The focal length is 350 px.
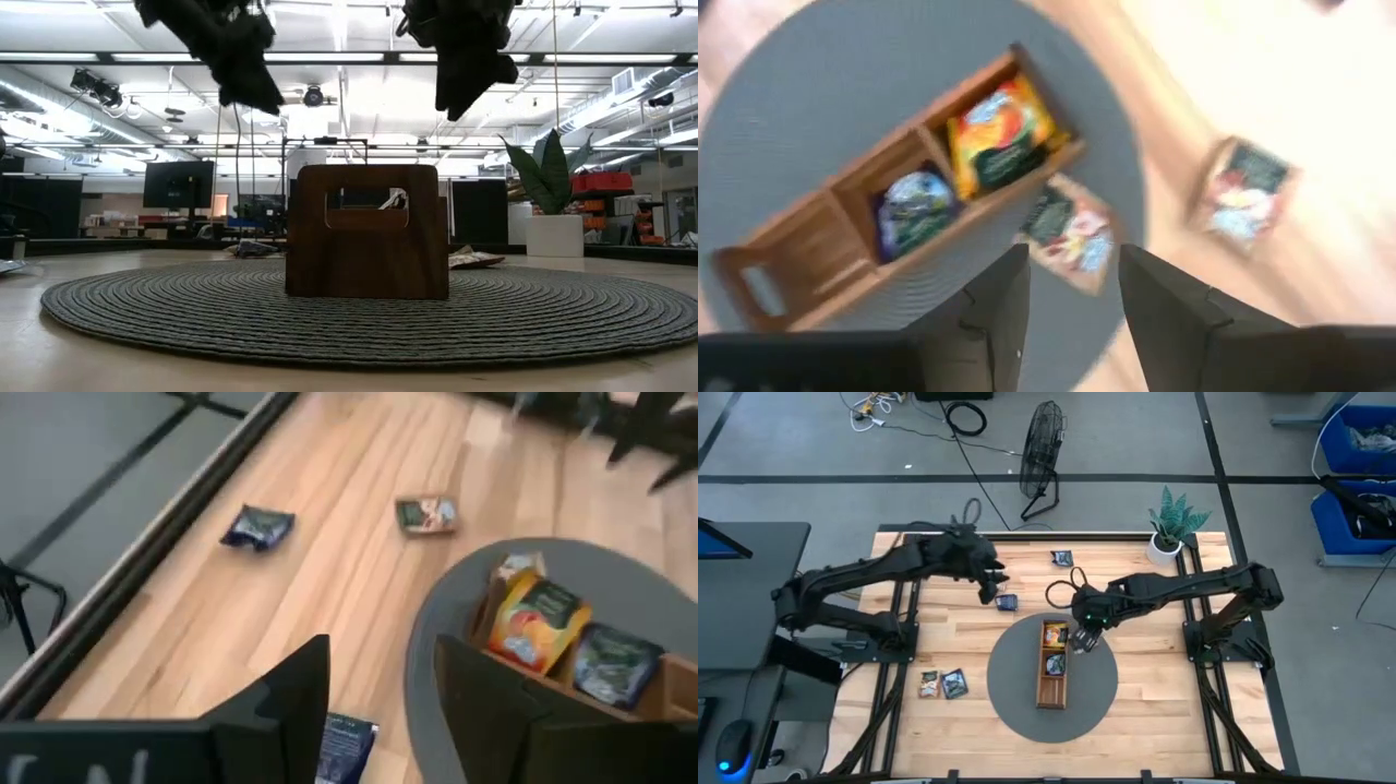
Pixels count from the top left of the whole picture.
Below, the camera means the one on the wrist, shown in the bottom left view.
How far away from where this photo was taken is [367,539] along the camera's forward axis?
0.400 metres

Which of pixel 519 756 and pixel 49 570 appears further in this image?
pixel 49 570

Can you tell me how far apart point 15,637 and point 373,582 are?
1330 millimetres

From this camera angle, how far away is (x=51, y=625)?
116.7 cm

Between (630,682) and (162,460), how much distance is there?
1.814 meters

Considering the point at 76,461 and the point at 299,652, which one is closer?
the point at 299,652

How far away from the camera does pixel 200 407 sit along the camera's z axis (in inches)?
70.44

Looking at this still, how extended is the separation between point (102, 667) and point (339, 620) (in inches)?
8.38

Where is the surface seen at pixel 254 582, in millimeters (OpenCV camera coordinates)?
(-100, -9, 362)

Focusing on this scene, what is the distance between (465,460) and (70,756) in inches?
20.42

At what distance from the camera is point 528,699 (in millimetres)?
64

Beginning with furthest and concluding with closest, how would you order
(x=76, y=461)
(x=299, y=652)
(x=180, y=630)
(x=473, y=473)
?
1. (x=76, y=461)
2. (x=473, y=473)
3. (x=180, y=630)
4. (x=299, y=652)

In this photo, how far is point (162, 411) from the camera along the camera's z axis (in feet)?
5.742

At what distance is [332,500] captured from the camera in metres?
0.424

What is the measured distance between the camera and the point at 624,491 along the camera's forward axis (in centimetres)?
47.7

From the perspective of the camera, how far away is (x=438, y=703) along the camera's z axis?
0.315 m

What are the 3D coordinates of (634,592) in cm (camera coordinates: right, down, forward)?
(31.9, 0.2, 39.2)
